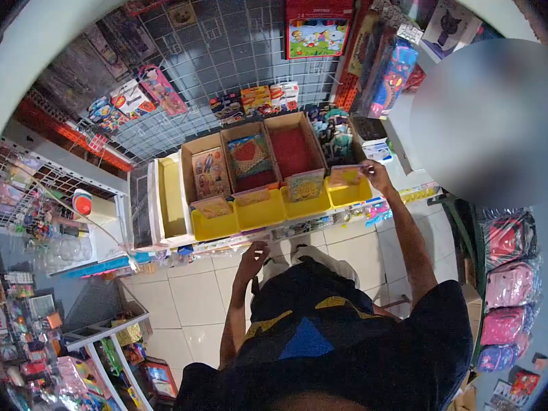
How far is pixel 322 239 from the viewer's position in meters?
1.42

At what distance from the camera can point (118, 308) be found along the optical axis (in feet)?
3.91

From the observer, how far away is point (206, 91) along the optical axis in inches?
21.49

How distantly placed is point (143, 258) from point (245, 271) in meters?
0.58

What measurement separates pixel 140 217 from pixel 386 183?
2.744ft

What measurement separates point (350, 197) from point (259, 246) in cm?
43.2

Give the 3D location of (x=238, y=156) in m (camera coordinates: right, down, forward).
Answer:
(-0.136, -0.184, 0.780)

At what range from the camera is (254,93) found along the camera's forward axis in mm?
601

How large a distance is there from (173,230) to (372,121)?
0.93m

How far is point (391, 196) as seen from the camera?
0.50m

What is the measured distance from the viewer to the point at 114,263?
0.81 meters

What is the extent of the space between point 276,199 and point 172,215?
41.2cm

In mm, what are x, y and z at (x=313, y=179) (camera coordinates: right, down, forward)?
(128, -83, 670)

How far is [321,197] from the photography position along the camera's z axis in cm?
74.7

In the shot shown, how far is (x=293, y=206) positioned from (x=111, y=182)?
73.1cm

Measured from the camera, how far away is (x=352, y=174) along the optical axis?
0.66m

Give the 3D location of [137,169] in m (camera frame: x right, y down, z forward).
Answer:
(-0.567, -0.150, 0.736)

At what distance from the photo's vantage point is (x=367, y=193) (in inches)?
34.41
